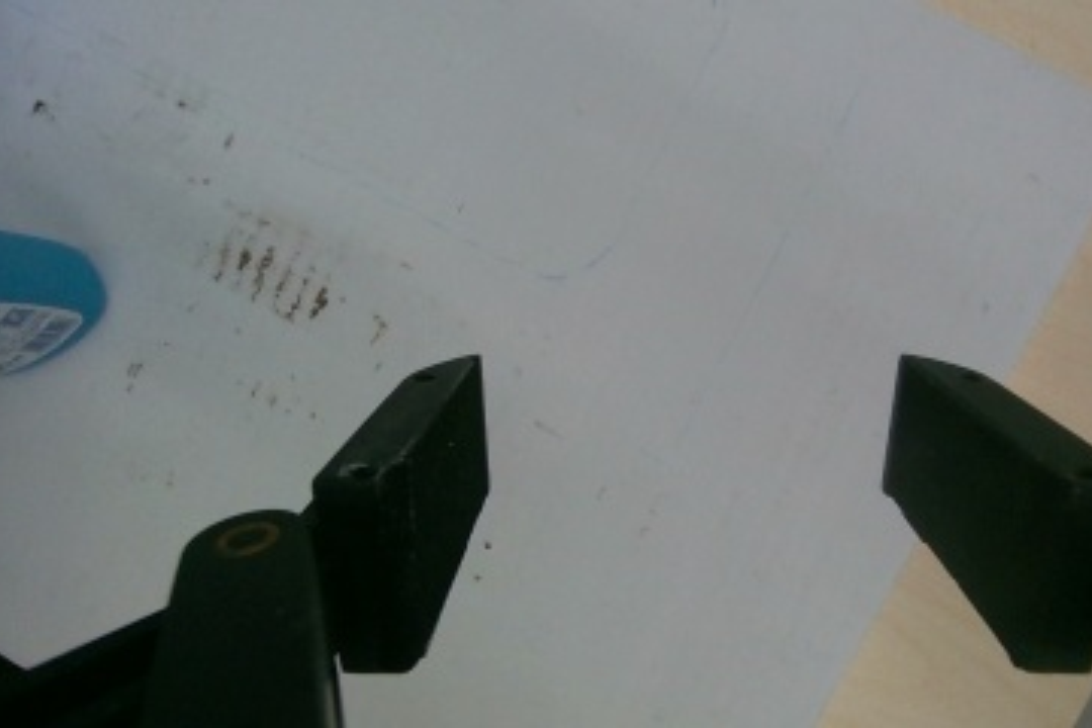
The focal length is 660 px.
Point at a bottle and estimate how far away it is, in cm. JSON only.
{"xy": [37, 295], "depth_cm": 29.5}
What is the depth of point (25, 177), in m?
0.336
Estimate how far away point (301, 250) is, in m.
0.328
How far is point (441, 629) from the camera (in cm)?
32.5
